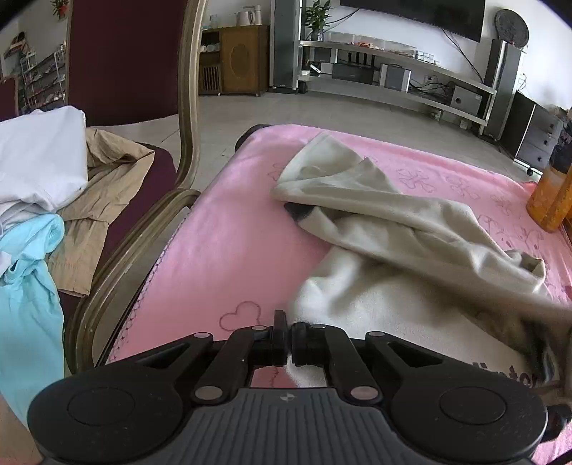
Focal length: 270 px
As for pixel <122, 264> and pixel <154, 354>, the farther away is pixel <122, 264>.
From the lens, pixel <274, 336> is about 0.102 metres away.
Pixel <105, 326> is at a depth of 0.209 metres.
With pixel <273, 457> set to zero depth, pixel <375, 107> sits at 1.817 metres.
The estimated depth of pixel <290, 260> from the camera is 0.260 metres.
